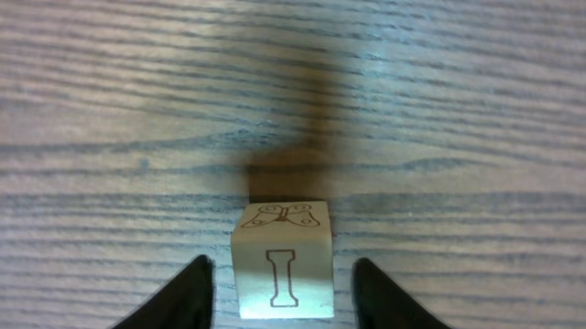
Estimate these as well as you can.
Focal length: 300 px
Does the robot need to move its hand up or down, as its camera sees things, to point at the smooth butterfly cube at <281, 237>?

Up

